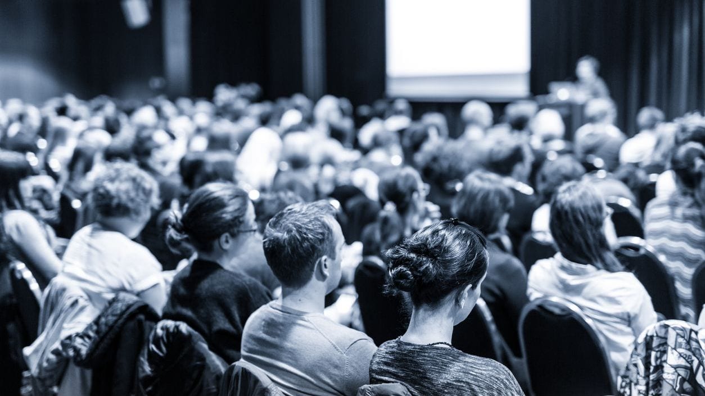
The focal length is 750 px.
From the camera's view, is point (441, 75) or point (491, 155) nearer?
point (491, 155)

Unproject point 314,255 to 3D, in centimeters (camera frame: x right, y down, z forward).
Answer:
(-11, 16, 211)

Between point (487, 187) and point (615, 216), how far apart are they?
125 cm

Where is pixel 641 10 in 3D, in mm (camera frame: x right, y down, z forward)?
(3993, -2585, 10414)

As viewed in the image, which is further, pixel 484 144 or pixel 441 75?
pixel 441 75

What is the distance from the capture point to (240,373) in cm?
183

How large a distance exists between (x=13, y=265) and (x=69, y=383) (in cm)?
75

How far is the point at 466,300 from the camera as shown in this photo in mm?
1799

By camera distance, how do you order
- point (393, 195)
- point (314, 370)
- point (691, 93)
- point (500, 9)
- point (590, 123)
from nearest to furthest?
1. point (314, 370)
2. point (393, 195)
3. point (590, 123)
4. point (691, 93)
5. point (500, 9)

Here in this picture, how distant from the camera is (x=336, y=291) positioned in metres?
3.66

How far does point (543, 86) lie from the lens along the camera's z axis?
38.0 feet

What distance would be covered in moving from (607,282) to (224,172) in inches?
99.7

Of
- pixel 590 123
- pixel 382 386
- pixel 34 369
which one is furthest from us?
pixel 590 123

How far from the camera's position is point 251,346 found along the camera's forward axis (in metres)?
2.04

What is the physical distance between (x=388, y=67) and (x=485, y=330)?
12077 millimetres

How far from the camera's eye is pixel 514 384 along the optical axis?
5.41 ft

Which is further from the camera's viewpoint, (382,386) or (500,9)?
(500,9)

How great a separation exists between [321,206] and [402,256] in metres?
0.52

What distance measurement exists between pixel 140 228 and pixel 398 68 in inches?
446

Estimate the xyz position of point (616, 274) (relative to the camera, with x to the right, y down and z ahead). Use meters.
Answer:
(0.90, 0.26, 2.58)

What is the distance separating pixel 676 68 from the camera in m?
10.0

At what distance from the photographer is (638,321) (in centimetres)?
252

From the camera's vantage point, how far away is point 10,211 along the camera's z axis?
11.6 ft
